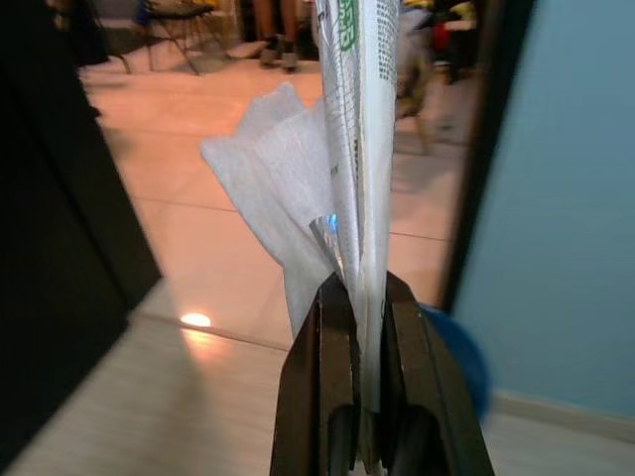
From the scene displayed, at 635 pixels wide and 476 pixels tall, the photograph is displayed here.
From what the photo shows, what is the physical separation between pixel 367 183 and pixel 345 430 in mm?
43

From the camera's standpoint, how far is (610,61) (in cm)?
39.4

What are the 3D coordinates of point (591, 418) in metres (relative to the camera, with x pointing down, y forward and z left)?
(0.370, 0.804, -0.550)

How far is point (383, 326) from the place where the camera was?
78 millimetres

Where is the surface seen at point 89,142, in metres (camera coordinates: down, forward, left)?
(-0.206, 0.914, 0.510)

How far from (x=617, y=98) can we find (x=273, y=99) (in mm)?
414

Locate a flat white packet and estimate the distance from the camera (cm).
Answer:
(366, 149), 7.9 cm

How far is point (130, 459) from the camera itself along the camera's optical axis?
2.679ft

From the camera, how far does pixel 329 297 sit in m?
0.082

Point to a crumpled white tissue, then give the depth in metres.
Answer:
(273, 188), 0.133 metres

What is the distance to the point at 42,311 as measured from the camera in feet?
2.790

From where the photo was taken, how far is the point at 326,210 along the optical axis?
0.405ft

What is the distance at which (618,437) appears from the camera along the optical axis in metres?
0.806

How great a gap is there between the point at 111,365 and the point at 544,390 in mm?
975

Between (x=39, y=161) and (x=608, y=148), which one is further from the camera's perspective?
(x=39, y=161)

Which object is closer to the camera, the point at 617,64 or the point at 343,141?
the point at 343,141

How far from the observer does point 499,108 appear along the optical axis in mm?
456

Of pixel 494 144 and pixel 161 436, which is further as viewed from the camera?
pixel 161 436

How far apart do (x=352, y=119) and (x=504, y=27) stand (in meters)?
0.409
